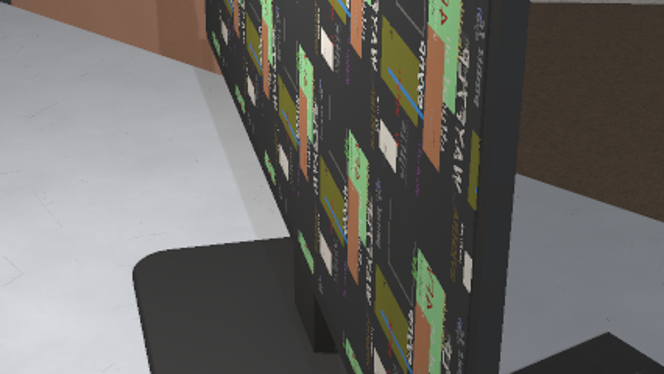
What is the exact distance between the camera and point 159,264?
0.818 metres

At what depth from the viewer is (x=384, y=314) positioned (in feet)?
1.685

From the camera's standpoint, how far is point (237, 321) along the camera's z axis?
2.489 ft

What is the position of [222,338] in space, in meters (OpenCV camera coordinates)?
(-0.062, 0.086, 0.742)

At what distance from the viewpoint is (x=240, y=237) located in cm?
87.4

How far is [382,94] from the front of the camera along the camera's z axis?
1.586 feet

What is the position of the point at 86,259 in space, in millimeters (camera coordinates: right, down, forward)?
(-158, 47, 847)

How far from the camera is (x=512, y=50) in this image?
35.8cm

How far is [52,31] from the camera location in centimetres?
122.4

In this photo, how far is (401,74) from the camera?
1.494 ft

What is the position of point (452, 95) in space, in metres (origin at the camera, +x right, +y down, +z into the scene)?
(0.037, -0.028, 0.400)

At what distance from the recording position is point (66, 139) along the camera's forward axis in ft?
3.320
